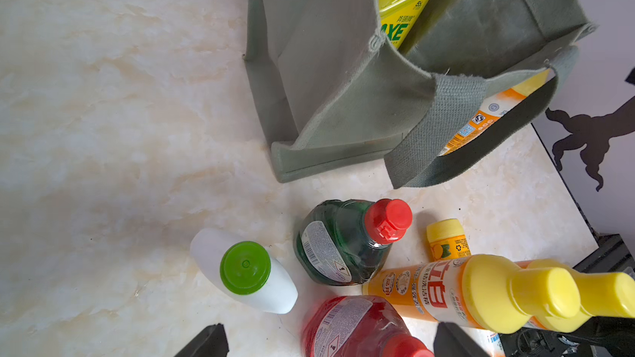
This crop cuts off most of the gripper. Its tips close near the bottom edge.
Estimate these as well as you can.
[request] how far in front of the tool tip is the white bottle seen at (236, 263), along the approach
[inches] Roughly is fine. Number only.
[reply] 2
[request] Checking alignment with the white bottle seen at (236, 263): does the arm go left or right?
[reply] left
